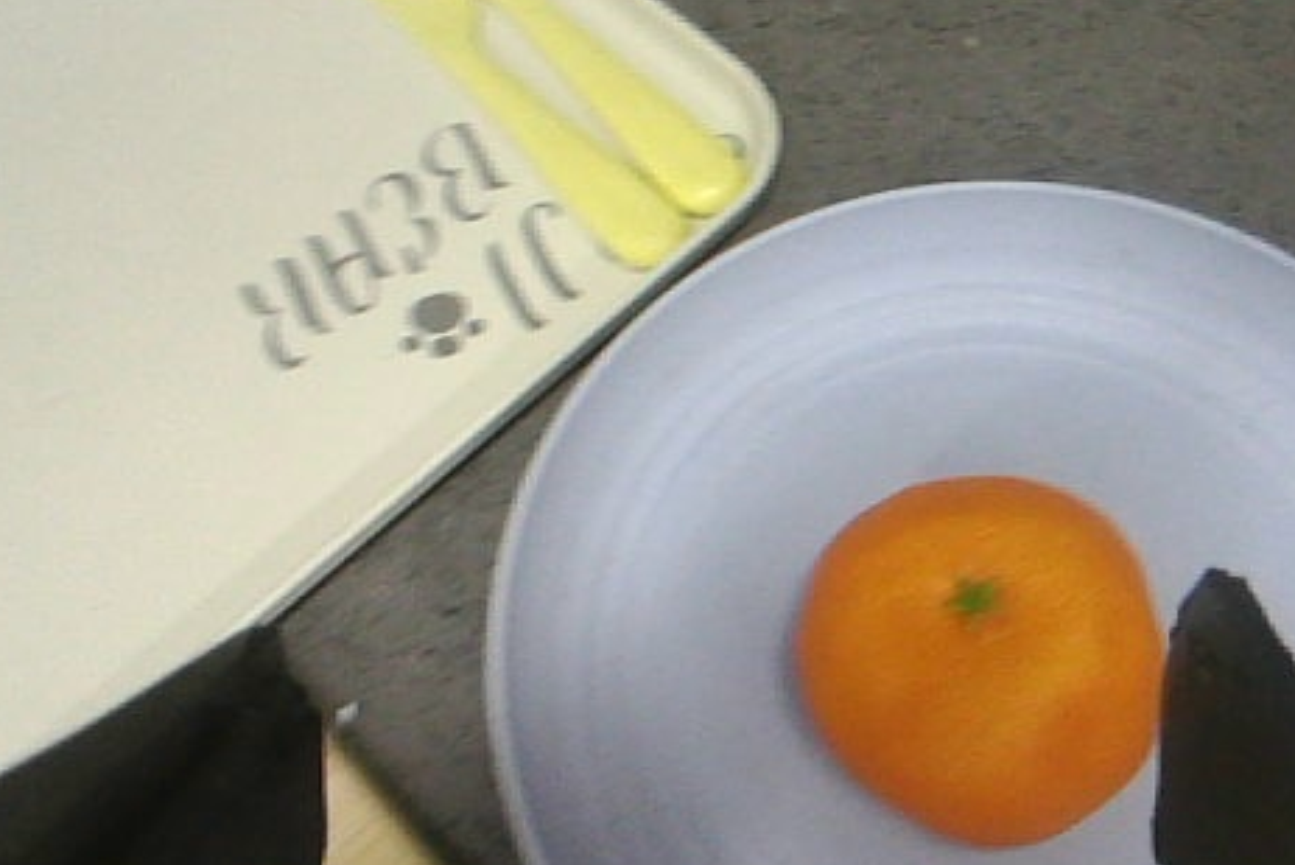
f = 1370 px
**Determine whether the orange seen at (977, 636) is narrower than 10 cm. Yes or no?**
yes

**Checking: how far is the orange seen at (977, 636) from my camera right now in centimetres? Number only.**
25.0

